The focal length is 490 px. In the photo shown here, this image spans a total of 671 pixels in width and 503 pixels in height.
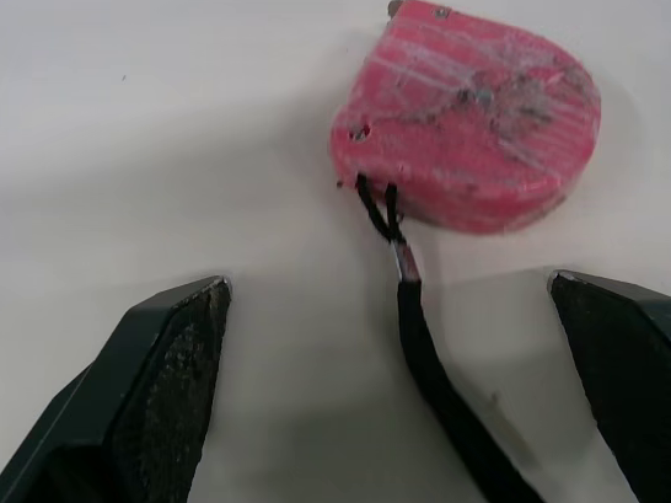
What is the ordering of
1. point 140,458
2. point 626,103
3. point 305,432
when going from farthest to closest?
point 626,103 > point 305,432 > point 140,458

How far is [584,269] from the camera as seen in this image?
0.104 m

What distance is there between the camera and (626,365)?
7.4 centimetres

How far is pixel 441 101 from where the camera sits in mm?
104

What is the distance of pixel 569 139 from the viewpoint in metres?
0.098

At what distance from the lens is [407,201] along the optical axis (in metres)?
0.103

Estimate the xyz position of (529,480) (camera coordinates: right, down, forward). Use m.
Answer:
(0.034, 0.040, 0.084)

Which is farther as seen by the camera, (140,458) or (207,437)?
(207,437)

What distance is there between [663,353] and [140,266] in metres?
0.099

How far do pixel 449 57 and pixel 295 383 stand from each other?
7.9 cm

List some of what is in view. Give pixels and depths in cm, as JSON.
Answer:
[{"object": "tape measure", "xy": [470, 114], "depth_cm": 10.2}]

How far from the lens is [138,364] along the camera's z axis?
2.57 inches

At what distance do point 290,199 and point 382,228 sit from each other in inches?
0.92

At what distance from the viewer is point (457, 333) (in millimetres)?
98

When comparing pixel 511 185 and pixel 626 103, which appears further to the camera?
pixel 626 103

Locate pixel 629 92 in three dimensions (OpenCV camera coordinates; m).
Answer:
(0.077, -0.041, 0.123)

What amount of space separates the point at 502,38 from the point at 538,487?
0.310 feet

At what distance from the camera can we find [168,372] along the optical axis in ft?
0.235
